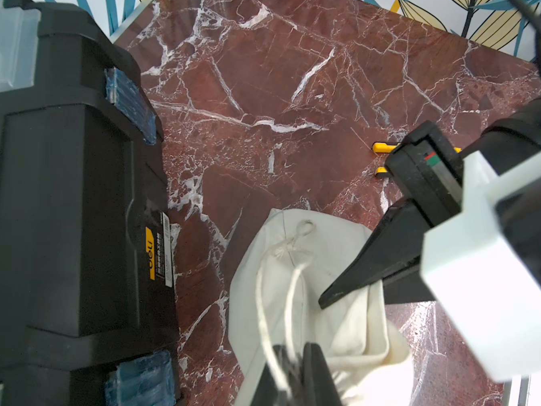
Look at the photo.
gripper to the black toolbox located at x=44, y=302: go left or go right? For alignment with the black toolbox, the direction of travel is left.
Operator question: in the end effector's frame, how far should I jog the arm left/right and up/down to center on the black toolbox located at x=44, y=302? The sideways and vertical offset from the gripper's axis to the black toolbox located at x=44, y=302 is 15.2 centimetres to the left and 3.6 centimetres down.
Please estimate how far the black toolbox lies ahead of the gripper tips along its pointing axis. Moving straight along its axis, the tool tip reaches the level of the black toolbox after 5.8 centimetres.
